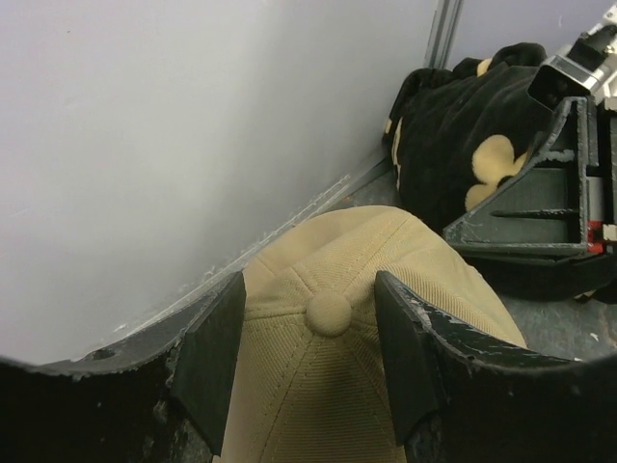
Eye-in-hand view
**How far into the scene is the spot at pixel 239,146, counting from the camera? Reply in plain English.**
Somewhere near 41.4 cm.

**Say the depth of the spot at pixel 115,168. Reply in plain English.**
I'd estimate 31.8 cm.

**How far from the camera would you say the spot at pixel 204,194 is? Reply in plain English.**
The depth is 40.9 cm.

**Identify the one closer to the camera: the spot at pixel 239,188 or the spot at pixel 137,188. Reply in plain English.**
The spot at pixel 137,188.

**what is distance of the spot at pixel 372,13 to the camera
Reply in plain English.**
Estimated at 47.4 cm.

